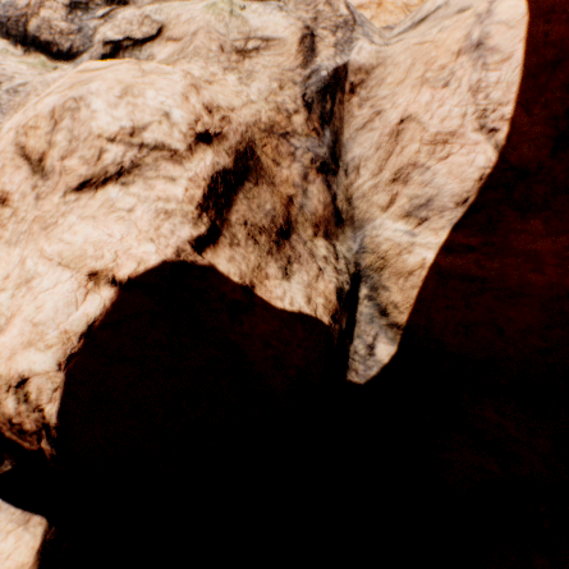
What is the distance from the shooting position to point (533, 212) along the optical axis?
2.89 m

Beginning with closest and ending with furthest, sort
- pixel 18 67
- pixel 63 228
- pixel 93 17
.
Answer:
pixel 63 228
pixel 18 67
pixel 93 17

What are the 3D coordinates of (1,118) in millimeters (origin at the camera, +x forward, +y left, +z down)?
(4682, 3329, -1957)

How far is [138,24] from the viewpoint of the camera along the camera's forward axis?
4.74m

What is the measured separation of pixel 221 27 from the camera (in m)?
4.30

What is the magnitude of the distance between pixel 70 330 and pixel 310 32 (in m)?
3.66

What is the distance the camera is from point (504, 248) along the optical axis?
2932 millimetres

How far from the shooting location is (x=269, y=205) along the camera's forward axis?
3263mm

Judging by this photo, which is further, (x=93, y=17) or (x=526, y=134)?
(x=93, y=17)

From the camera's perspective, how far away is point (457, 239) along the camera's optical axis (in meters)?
3.17

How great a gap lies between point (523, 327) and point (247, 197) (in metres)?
2.09

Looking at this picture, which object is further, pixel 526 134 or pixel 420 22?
pixel 420 22

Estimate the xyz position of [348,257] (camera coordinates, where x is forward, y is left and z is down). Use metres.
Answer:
(3.78, -0.57, -0.25)

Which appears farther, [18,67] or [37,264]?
[18,67]

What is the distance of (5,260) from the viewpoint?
109 inches

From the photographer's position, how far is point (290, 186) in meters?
3.51

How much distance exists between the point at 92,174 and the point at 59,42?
4.37 metres

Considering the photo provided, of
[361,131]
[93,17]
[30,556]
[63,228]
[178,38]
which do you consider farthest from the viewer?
[93,17]

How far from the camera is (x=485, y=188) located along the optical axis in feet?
10.3

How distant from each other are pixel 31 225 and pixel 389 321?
111 inches

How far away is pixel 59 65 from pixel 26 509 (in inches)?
215

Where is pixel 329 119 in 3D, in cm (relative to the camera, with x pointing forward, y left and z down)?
(383, -40, -152)

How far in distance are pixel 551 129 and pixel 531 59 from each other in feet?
1.83
